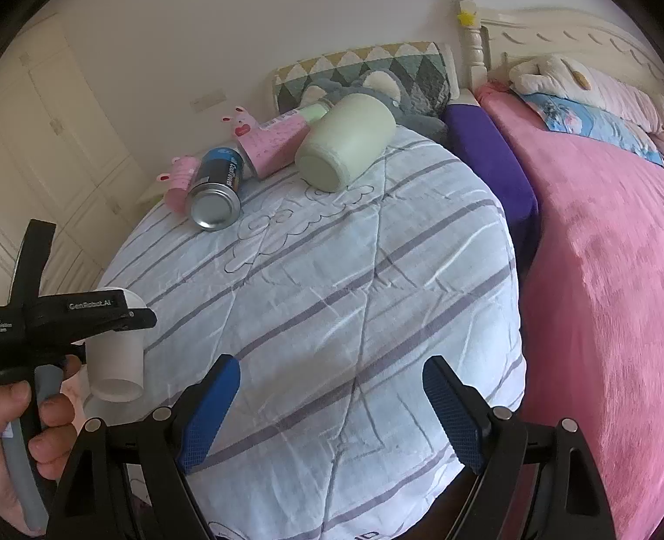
Measure the pale green cup at (348, 142) to the striped cloth at (335, 295), straight line.
(A) 0.449 m (B) 0.149 m (C) 0.258 m (D) 0.781 m
-> (B) 0.149 m
For the pale green cup at (348, 142) and the pink bottle at (276, 142), which is farther from the camera?
(A) the pale green cup (B) the pink bottle
-> (B) the pink bottle
Can you tell me which is farther away, the striped cloth at (335, 295) or point (405, 122)?
(A) the striped cloth at (335, 295) (B) point (405, 122)
-> (B) point (405, 122)
Which has the lower depth value, point (304, 407) or point (182, 105)?
(A) point (182, 105) (B) point (304, 407)
-> (B) point (304, 407)
Point (532, 268) or point (428, 240): which one is farther away from the camera?
(A) point (428, 240) (B) point (532, 268)
-> (B) point (532, 268)
Depth to point (555, 341), please.
(A) 0.523 m (B) 0.324 m
-> (B) 0.324 m
Compute the depth of point (183, 338) in camera coordinates.
(A) 0.569 m (B) 0.201 m (C) 0.402 m (D) 0.284 m
-> (B) 0.201 m
